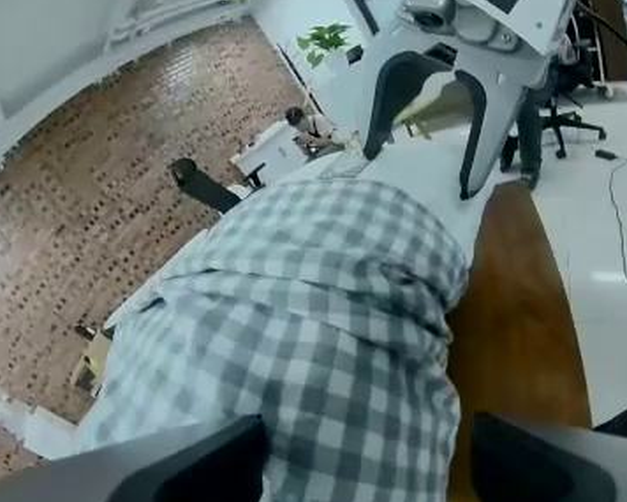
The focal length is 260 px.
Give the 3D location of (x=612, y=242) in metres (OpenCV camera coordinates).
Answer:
(1.446, -0.106, 0.839)

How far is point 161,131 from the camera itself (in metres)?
2.901

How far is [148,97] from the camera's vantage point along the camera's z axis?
280.8 centimetres

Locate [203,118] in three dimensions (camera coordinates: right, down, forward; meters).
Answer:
(-1.420, -1.683, 3.278)

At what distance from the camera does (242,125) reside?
3669 mm

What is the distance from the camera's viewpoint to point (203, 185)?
212.1 cm

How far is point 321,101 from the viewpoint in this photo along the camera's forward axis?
4.184 meters

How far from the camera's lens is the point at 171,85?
3.005 meters

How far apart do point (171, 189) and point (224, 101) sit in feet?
4.892

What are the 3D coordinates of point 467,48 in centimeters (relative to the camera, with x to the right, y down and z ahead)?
(8.4, -12.5, 12.5)

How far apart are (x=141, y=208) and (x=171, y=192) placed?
0.381 m

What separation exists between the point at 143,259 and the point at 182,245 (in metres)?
0.447

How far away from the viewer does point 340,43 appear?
40.38 inches

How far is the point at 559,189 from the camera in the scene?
127.4 cm

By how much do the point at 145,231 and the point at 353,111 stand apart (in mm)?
2503

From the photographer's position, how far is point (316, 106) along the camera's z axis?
14.051 ft
